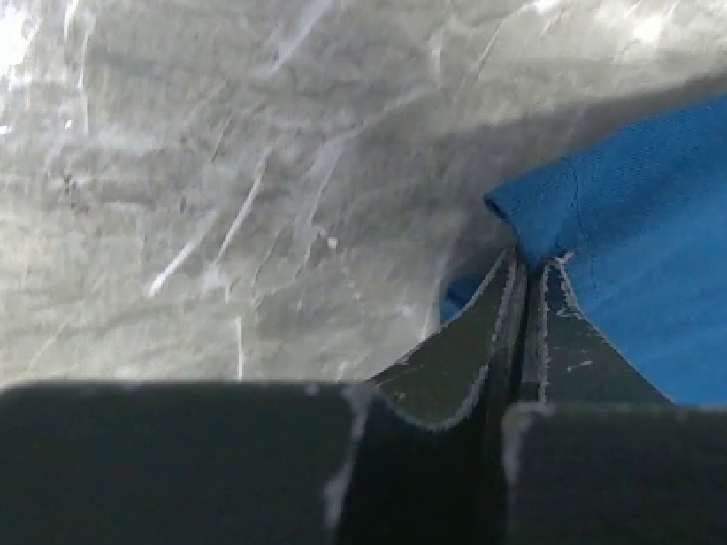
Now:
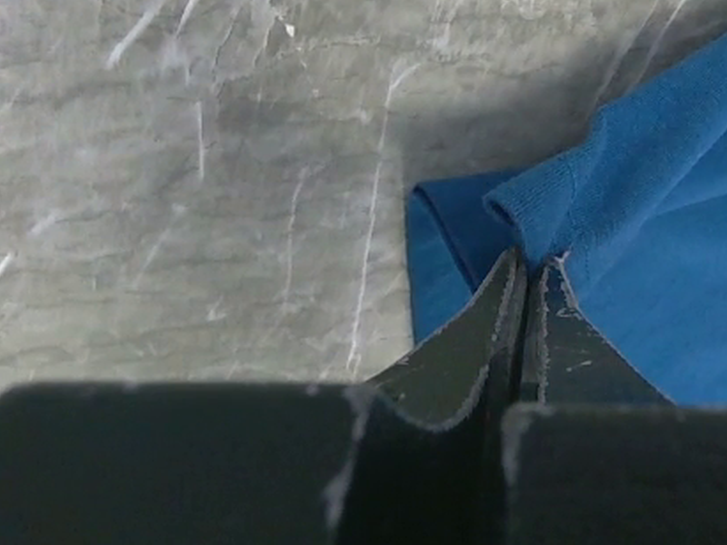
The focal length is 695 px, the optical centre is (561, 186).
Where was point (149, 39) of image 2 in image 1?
[190, 267]
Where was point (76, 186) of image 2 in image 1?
hidden
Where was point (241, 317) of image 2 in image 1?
hidden
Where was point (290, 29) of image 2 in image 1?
[333, 242]
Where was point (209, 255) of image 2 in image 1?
hidden
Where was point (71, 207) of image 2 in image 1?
hidden
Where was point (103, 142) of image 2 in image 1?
[144, 360]
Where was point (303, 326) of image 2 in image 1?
hidden
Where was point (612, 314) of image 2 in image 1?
hidden
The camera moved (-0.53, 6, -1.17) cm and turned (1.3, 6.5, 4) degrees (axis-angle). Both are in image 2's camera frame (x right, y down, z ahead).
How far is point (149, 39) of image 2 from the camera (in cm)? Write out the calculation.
Match in image 1: (190, 267)
Lens distortion: small
With the camera's turn undone = (190, 267) rotated by (-1.3, -6.5, -4) degrees = (88, 320)
Parallax in y = 320 - 39 = 281 px
Pixels from centre = 320 - 186 = 134 px
Depth = (focal length * move down - pixels from centre * move ahead) / parallax = (695 * 6 - 134 * (-1.17)) / 281 = (4170 - (-156.78)) / 281 = 4326.78 / 281 = 15.4 cm
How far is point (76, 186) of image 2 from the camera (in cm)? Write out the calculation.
Match in image 1: hidden, so can't triangulate
Depth ~ 15.5 cm
